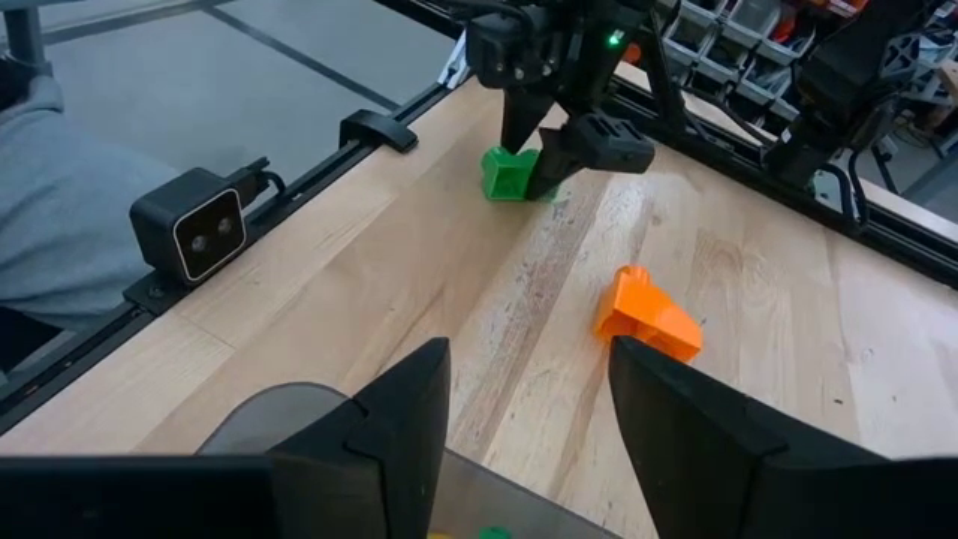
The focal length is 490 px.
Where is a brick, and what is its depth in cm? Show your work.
Position in the image: (509, 171)
Endpoints: (510, 153), (510, 199)
Apparent size = 199 - 153 = 46 px
True size ≈ 3.7 cm
Depth = focal length * true size / apparent size = 490 * 3.7 / 46 = 39.4 cm
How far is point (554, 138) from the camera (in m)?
0.337
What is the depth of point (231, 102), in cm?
168.1
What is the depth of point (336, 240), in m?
0.322
